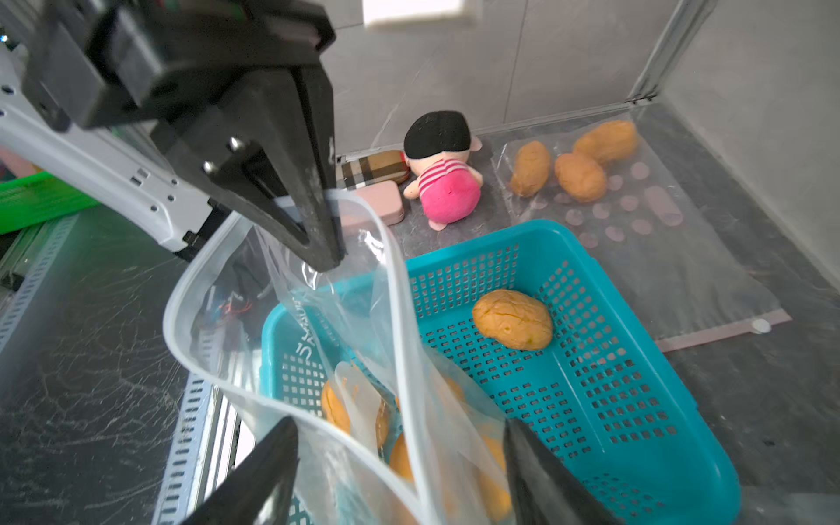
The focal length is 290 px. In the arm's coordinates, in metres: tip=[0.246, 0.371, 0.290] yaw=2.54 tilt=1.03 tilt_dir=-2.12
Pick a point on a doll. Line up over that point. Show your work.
Doll: pixel (442, 176)
Spot straight below the gripper: (406, 430)
Error right in the image ≈ 0.034 m
Error up in the image ≈ 0.332 m
Image right, in the arm's axes = (cos(yaw), sin(yaw)) = (cos(2.54), sin(2.54)) = (-0.824, 0.566)
Image up, in the arm's axes = (-sin(yaw), cos(yaw)) = (-0.566, -0.824)
Move = error right · image right + error up · image up = 0.034 · (-0.824, 0.566) + 0.332 · (-0.566, -0.824) = (-0.216, -0.254) m
Goal = tip + move = (0.246, 0.371) + (-0.216, -0.254) = (0.030, 0.117) m
Distance to move = √((-0.216)² + (-0.254)²) = 0.333 m
Lined up before the move (within 0.02 m)? 0.333 ≥ 0.02, so no
